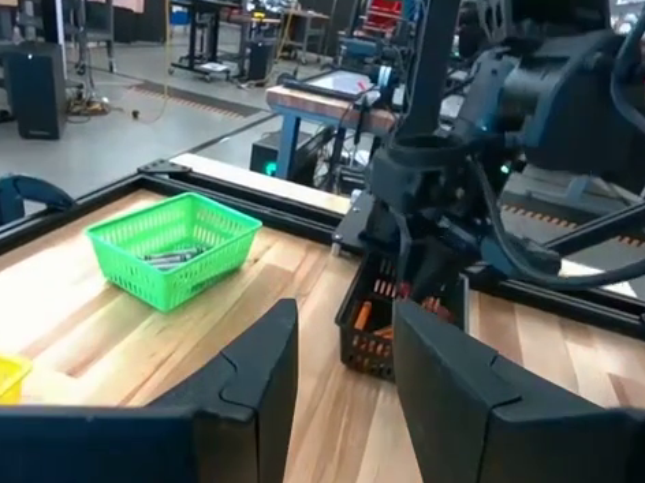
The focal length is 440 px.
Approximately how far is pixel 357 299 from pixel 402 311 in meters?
0.35

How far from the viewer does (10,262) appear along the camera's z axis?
17.37 inches

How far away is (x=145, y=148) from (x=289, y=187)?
2.83 m

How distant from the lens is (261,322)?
0.288ft

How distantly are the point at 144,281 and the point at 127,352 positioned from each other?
0.07m

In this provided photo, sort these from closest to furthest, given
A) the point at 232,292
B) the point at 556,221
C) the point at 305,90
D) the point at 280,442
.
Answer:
the point at 280,442
the point at 232,292
the point at 305,90
the point at 556,221

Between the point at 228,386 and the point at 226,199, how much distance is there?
59.1 cm

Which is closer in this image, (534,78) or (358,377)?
(534,78)

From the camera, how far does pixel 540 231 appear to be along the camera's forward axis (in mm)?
3065

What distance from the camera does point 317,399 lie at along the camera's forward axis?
0.36 meters

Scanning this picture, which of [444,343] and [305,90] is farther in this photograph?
[305,90]

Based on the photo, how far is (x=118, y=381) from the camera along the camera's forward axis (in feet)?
1.11

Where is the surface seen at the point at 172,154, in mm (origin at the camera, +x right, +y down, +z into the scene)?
(-1099, -636, 3215)

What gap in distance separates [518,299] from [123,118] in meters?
3.91

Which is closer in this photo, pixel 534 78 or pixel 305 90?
pixel 534 78

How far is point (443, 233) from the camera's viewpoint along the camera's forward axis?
1.174ft

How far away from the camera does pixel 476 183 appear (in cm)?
33.3

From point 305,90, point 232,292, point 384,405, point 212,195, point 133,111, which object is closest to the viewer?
point 384,405

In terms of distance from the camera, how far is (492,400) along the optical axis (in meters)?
0.06

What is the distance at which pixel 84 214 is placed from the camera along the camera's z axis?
549mm

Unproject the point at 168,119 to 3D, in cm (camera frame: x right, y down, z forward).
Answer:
(-138.0, -109.6, 392.8)

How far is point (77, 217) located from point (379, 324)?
39.0cm

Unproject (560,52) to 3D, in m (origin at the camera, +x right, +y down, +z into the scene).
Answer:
(0.138, -0.110, 0.259)
